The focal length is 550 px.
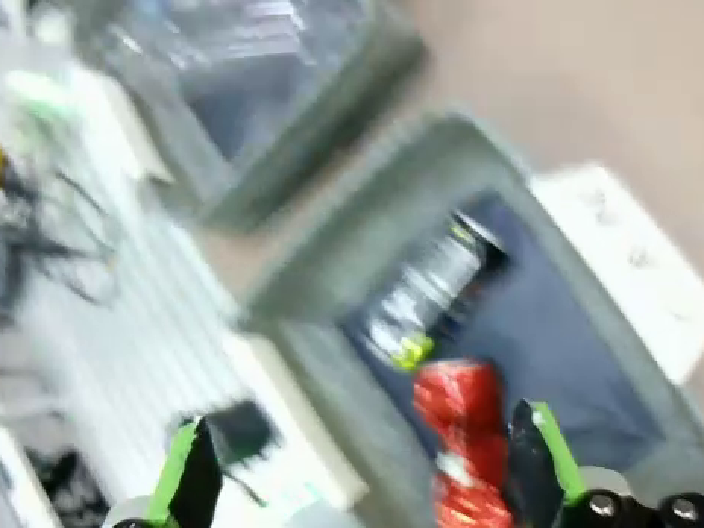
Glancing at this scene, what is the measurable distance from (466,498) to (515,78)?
1.000 ft

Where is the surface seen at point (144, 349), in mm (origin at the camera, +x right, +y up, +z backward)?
(-279, -113, -704)

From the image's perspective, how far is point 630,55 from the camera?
0.35 metres

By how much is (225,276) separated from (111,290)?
32.3 centimetres

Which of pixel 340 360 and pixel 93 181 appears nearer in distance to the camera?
pixel 340 360

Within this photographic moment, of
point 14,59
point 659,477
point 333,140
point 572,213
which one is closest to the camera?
point 572,213

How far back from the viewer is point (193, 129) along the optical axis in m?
0.50

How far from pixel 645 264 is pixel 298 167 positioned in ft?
0.83

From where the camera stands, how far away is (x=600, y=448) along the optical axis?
355 millimetres

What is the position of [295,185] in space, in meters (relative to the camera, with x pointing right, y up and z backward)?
(-0.044, 0.061, -0.429)

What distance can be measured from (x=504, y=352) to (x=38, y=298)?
29.87 inches

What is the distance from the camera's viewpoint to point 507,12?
1.274 ft

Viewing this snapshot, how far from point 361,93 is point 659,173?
0.719 feet

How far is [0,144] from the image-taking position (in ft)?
2.59

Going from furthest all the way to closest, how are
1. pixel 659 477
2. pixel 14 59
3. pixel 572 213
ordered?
pixel 14 59 → pixel 659 477 → pixel 572 213

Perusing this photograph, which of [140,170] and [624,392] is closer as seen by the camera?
[624,392]

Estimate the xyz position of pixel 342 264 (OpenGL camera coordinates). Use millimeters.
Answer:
(-7, 0, -414)

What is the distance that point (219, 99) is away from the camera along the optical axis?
489 mm

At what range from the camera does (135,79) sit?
1.689 feet

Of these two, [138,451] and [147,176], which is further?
[138,451]

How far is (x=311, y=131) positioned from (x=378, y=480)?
259 millimetres

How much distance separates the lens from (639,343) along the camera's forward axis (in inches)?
13.37

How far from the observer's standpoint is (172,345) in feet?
2.23
